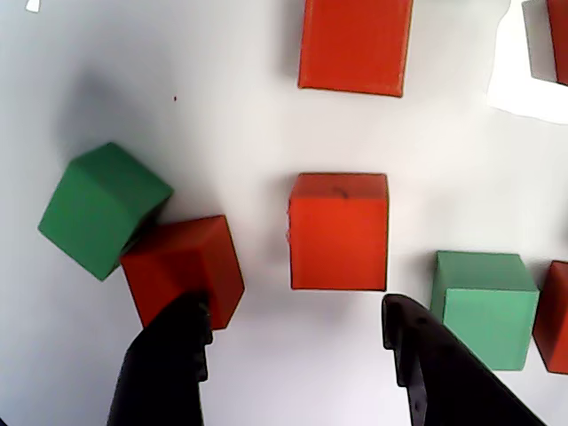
- the surface at (453, 280) or the surface at (87, 322) farther away: the surface at (87, 322)
- the surface at (190, 136) depth from viewpoint: 0.118 m
- est. distance the surface at (446, 174) to the surface at (87, 322): 0.116 m
- the surface at (343, 170) range from camera: 0.117 m
